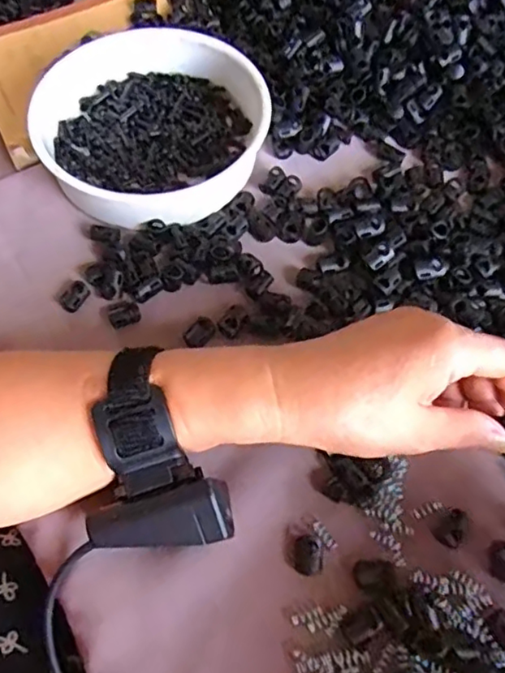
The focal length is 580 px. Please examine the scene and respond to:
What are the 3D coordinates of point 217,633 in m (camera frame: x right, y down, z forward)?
(-0.019, 0.150, 0.301)

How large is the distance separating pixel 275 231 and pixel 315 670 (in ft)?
0.850

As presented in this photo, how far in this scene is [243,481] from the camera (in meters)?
0.333

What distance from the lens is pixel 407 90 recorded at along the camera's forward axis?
441 millimetres

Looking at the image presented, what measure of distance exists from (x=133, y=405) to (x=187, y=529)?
2.69 inches

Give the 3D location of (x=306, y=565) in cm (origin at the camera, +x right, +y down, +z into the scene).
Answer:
(2.7, 12.1, 31.8)

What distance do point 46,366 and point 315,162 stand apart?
0.829 feet

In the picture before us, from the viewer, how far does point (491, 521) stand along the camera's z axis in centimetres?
33.8

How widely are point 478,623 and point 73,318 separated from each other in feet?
0.928

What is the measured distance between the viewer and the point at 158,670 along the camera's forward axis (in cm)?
29.4

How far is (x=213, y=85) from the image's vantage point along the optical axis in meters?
0.445

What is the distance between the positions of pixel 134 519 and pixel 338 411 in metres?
0.114

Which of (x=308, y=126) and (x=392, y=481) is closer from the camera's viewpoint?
(x=392, y=481)

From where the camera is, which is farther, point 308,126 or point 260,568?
point 308,126

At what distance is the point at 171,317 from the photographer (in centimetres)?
37.0

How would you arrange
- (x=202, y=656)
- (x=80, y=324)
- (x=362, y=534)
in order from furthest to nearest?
(x=80, y=324), (x=362, y=534), (x=202, y=656)

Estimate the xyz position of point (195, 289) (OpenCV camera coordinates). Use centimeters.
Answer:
(-3.9, -3.2, 37.8)

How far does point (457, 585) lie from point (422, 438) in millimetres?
97

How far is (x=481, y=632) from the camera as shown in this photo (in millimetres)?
312

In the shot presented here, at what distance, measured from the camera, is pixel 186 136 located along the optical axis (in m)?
0.417

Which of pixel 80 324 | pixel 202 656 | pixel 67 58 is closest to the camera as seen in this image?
pixel 202 656

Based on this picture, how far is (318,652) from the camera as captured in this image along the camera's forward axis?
30.4 cm

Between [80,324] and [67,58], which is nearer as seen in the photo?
[80,324]
